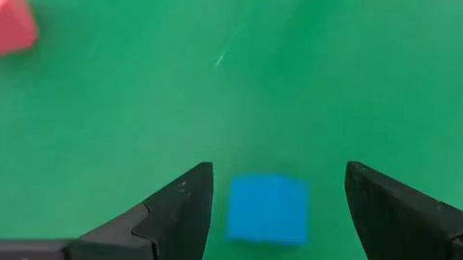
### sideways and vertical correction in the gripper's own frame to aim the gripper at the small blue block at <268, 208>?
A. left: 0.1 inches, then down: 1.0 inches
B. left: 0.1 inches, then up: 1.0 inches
A.

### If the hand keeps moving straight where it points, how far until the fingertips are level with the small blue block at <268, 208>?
0.7 inches.

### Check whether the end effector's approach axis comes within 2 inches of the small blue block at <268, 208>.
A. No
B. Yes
B.

